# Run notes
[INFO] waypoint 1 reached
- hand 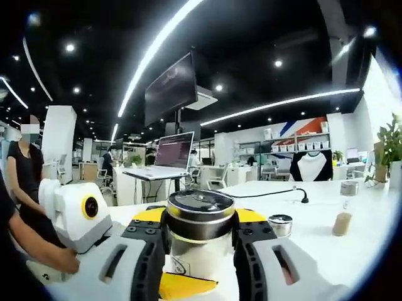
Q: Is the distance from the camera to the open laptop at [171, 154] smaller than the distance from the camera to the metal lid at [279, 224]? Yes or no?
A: no
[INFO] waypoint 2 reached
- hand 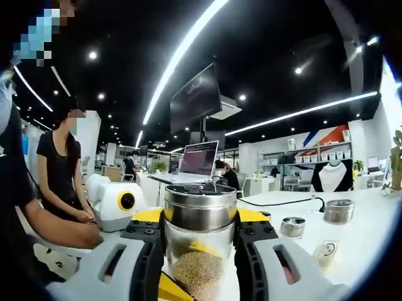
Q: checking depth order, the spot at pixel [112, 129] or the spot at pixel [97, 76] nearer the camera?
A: the spot at pixel [97, 76]
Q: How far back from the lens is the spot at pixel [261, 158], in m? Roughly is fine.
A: approx. 5.1 meters
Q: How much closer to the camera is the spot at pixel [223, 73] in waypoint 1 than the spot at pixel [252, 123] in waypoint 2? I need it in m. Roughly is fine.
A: 1.8 meters
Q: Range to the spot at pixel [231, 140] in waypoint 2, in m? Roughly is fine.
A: approx. 5.7 meters
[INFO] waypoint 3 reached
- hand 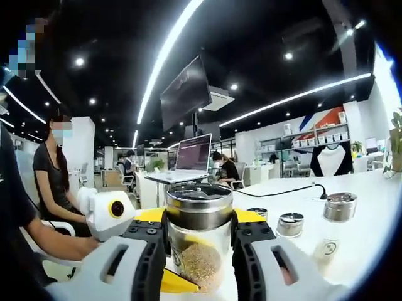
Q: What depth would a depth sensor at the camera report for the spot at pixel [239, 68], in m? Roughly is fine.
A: approx. 2.5 meters
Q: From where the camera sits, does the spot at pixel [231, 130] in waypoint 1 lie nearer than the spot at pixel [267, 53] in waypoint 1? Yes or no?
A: no
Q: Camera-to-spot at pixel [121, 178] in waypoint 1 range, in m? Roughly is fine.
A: approx. 1.6 meters
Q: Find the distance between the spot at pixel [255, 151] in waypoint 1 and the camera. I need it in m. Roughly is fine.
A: approx. 3.8 meters
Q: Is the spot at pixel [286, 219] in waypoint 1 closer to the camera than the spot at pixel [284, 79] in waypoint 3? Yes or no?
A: yes
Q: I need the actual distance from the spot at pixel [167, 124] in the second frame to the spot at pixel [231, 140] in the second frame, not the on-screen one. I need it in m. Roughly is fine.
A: approx. 2.8 meters
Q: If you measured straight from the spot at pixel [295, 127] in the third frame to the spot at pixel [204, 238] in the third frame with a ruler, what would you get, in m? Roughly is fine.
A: approx. 5.6 meters
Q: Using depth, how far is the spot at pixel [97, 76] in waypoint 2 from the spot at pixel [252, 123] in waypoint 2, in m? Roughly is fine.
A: approx. 5.2 meters
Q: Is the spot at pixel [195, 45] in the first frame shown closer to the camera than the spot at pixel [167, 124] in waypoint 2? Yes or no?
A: yes
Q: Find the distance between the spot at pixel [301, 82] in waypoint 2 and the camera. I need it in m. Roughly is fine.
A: approx. 2.2 meters
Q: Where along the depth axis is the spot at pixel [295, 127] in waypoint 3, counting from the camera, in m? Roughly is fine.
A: approx. 4.2 meters
